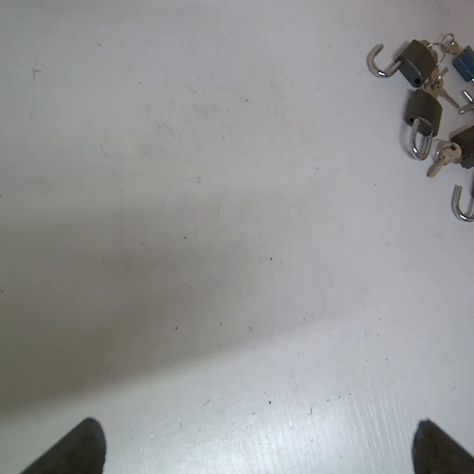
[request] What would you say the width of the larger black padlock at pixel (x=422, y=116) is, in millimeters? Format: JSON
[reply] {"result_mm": 31}
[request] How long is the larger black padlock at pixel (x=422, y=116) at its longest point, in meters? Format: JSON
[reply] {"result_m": 0.059}
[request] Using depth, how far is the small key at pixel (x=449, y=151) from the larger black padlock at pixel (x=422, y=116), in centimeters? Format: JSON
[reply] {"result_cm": 4.0}
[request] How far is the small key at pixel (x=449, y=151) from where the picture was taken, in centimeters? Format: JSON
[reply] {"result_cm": 27.9}
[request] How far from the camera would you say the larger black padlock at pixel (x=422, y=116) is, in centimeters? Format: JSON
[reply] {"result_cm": 26.9}
